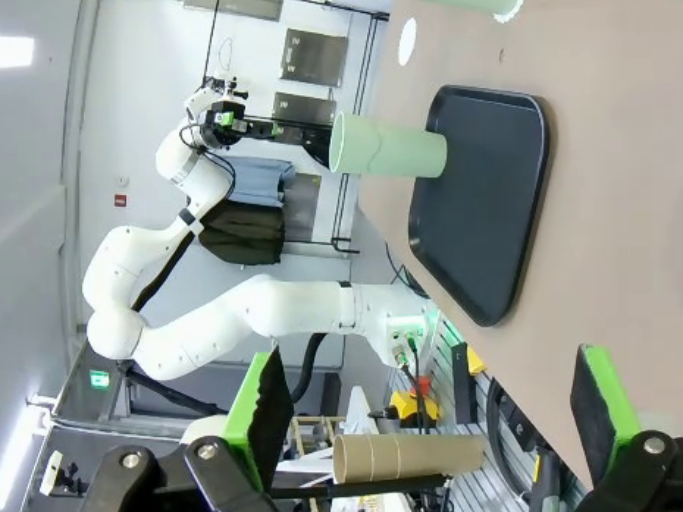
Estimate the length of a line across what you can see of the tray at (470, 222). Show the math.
Real size ≈ 26.3 cm
Edge pixels: (456, 300), (497, 91)
Size in the image = sqrt((497 - 456)^2 + (300 - 91)^2) = 213 px
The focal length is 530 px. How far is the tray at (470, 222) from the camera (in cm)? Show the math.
Distance = focal length * real size / size in the image = 530 * 26.3 / 213 = 65.4 cm
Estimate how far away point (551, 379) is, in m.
0.482
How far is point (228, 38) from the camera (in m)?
3.875
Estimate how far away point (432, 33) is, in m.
0.880
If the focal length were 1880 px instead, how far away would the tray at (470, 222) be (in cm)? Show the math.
Distance = focal length * real size / size in the image = 1880 * 26.3 / 213 = 232.1 cm
